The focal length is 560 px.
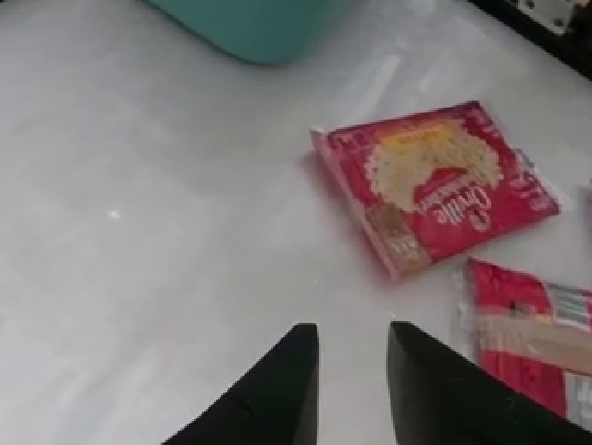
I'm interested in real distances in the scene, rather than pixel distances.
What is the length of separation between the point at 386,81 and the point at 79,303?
0.27 meters

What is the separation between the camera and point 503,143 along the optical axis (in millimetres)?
405

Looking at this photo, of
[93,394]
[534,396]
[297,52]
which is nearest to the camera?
[93,394]

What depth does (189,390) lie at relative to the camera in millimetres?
249

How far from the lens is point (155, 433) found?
0.23m

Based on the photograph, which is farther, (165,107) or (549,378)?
(165,107)

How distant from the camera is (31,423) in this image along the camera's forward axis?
0.729 ft

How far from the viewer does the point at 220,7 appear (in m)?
0.34

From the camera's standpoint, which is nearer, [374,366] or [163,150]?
[374,366]

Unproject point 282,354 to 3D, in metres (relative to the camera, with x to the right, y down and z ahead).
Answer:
(-0.002, 0.021, 0.088)

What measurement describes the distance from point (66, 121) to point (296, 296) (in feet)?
0.52

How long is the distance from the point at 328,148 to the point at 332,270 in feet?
0.25

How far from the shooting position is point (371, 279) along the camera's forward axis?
0.32 meters

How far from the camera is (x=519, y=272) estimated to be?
344 millimetres

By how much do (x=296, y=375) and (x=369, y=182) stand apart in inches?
10.38

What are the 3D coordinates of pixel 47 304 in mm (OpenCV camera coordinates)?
(-113, 38, 251)

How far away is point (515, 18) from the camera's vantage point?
50.8 centimetres

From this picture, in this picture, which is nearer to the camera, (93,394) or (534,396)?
(93,394)

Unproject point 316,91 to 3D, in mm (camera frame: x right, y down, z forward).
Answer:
(14, -88, 386)

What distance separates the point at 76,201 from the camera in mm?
285

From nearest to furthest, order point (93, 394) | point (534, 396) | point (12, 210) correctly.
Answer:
1. point (93, 394)
2. point (12, 210)
3. point (534, 396)

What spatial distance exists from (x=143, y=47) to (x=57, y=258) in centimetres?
15.8

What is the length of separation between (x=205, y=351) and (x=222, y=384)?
0.02m
